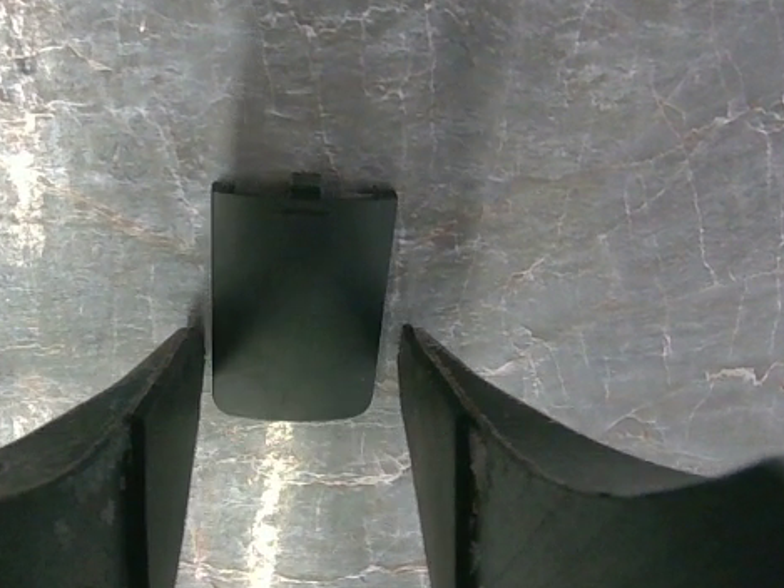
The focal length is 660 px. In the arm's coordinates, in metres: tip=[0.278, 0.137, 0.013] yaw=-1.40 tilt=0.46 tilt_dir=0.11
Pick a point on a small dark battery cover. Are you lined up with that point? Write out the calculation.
Small dark battery cover: pixel (303, 298)
Spot straight below the gripper: (298, 341)
Error right in the picture ≈ 0.001 m
Error up in the picture ≈ 0.013 m
Picture right, in the arm's axes = (cos(yaw), sin(yaw)) = (cos(-1.40), sin(-1.40)) = (0.170, -0.985)
Picture up, in the arm's axes = (-sin(yaw), cos(yaw)) = (0.985, 0.170)
Move = error right * picture right + error up * picture up = 0.001 * (0.170, -0.985) + 0.013 * (0.985, 0.170) = (0.013, 0.001) m
Goal = tip + move = (0.278, 0.137) + (0.013, 0.001) = (0.291, 0.138) m
Length of the move = sqrt(0.013^2 + 0.001^2) = 0.013 m
Lined up (within 0.02 m)? 0.013 < 0.02, so yes
